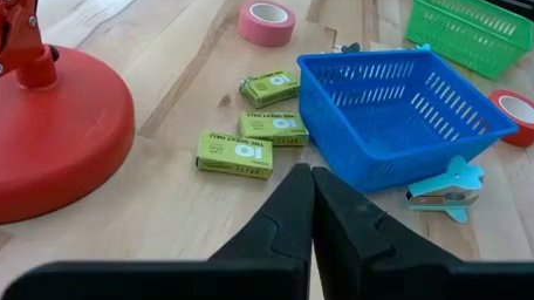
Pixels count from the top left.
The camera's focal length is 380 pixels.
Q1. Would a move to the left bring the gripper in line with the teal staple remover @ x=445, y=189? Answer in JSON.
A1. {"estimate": false}

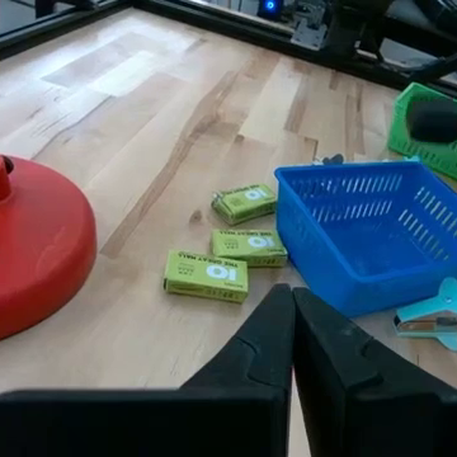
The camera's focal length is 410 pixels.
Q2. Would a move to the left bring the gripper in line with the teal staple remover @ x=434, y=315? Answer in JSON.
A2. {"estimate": false}

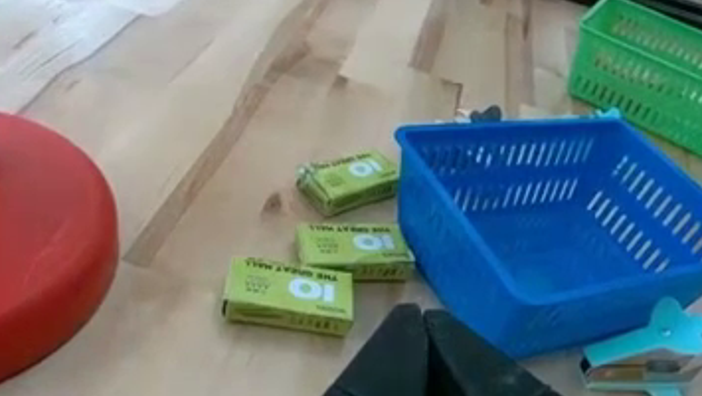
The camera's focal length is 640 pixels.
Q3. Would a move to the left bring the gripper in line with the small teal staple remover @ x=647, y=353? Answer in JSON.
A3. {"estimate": false}

